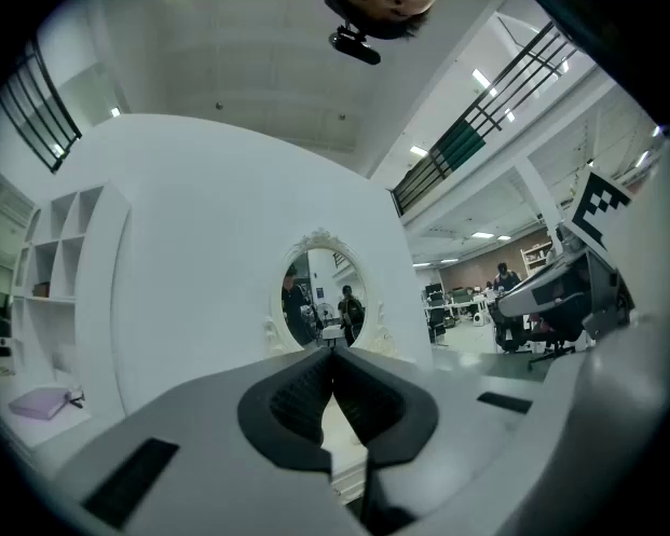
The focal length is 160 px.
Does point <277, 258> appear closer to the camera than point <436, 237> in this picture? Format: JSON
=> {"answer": true}
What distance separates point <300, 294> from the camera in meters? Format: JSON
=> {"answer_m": 0.84}
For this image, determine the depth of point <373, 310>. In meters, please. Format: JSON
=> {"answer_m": 0.90}
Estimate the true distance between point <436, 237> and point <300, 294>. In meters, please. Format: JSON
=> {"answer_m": 4.46}
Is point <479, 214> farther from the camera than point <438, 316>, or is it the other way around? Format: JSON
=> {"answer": "point <438, 316>"}
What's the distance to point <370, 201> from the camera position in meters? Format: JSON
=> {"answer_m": 1.22}
